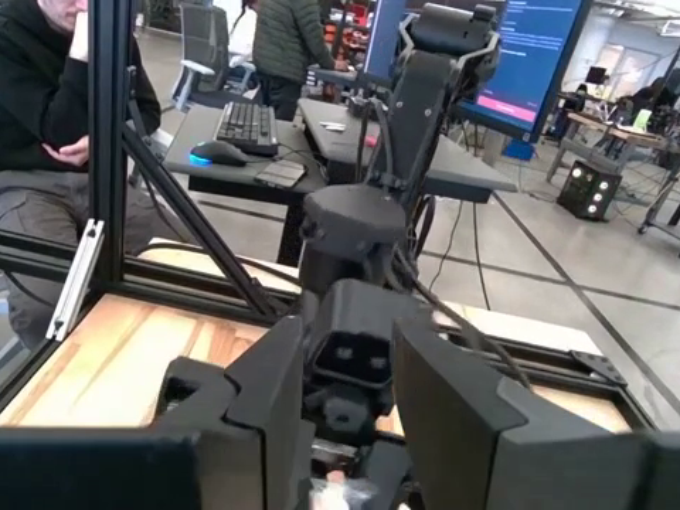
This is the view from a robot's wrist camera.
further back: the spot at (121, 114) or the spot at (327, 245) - The spot at (121, 114)
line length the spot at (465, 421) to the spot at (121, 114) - 53.4 centimeters
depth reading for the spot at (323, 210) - 27.7 centimeters
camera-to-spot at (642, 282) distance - 365.5 centimeters
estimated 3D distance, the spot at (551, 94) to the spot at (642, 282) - 345.5 centimeters
